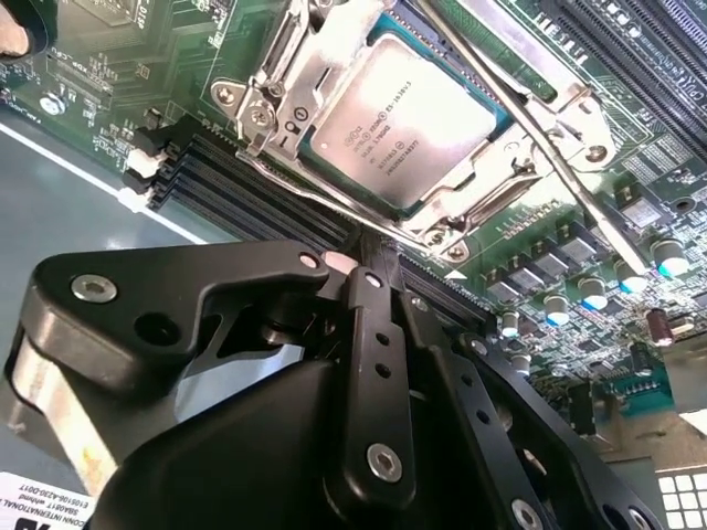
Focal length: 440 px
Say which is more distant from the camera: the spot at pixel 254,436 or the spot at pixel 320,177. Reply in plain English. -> As for the spot at pixel 254,436 and the spot at pixel 320,177, the farther away is the spot at pixel 320,177.
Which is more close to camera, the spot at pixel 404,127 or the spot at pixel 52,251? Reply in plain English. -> Of the spot at pixel 404,127 and the spot at pixel 52,251, the camera is closer to the spot at pixel 404,127.
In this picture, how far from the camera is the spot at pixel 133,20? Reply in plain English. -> The camera sees the spot at pixel 133,20 at a depth of 12.4 centimetres.
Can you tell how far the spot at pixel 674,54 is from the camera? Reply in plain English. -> Seen from the camera, the spot at pixel 674,54 lies at a depth of 9.8 centimetres.
